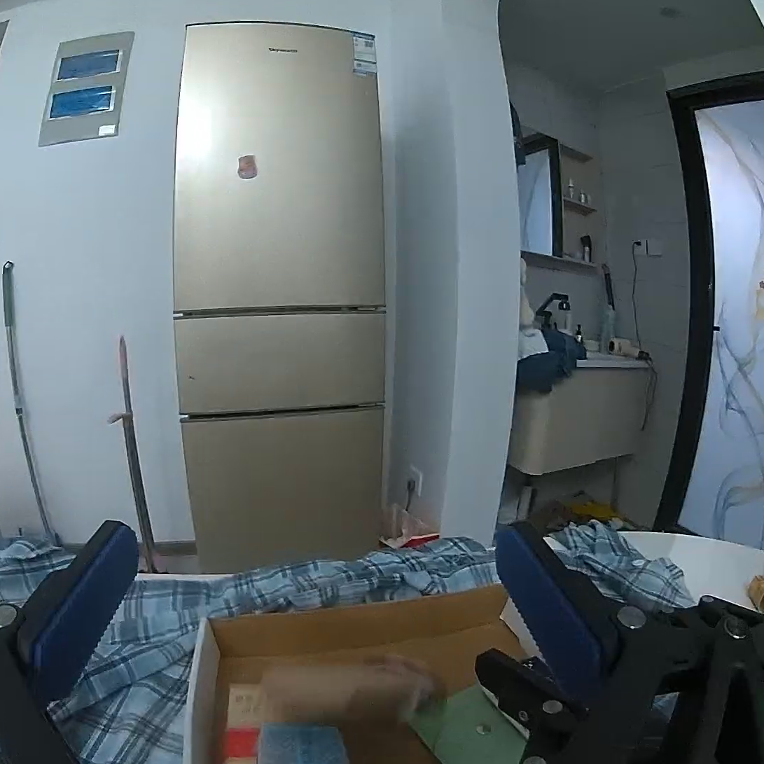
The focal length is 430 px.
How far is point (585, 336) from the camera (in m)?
1.844
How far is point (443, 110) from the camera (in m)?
1.116
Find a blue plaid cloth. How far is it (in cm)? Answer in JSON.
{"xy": [122, 718], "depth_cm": 19.7}
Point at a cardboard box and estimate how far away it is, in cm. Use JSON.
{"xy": [347, 639], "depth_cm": 27.8}
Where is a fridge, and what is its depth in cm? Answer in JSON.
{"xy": [277, 152], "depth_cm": 93.0}
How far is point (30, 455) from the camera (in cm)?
140.2
